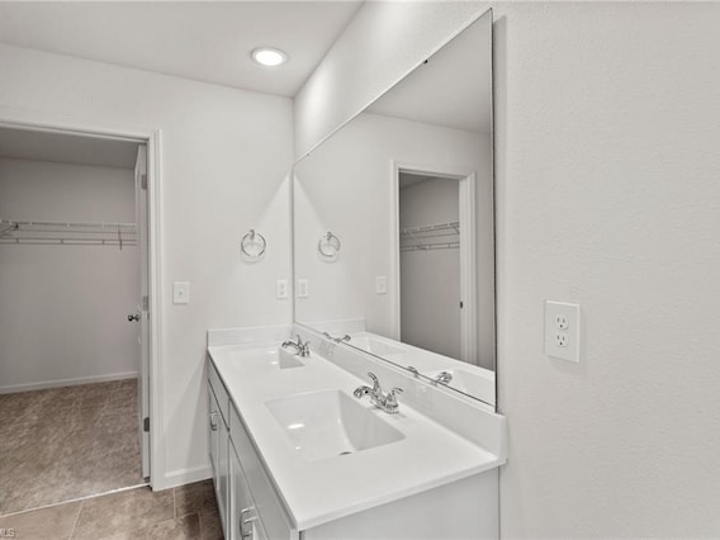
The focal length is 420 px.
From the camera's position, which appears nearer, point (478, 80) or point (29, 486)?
point (478, 80)

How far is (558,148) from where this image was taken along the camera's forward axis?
92 cm

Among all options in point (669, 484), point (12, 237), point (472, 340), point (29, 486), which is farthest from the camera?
point (12, 237)

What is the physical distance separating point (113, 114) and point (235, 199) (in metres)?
0.73

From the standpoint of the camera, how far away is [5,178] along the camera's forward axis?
13.4 ft

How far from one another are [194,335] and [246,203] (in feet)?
2.66

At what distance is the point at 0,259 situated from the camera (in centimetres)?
407

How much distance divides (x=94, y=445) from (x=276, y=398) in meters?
2.22

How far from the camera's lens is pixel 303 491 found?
91cm

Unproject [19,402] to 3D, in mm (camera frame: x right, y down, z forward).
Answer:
(-3038, 1183, 3845)

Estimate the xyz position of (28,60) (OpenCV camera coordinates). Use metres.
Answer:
(-1.58, -1.00, 2.06)

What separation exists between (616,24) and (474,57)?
0.41 metres

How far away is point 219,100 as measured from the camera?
245 centimetres

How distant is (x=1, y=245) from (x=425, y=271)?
4.48 metres

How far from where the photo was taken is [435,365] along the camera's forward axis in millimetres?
1361

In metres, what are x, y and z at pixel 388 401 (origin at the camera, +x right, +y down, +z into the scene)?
(0.09, 0.42, 1.37)

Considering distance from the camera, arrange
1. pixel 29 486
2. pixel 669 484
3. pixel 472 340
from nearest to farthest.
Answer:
pixel 669 484 → pixel 472 340 → pixel 29 486

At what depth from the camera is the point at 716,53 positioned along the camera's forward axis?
65 centimetres

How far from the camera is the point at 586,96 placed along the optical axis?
0.86m

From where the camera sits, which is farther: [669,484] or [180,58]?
[180,58]

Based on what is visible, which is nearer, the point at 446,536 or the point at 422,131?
the point at 446,536

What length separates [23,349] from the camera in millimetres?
4177

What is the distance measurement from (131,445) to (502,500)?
2.71m
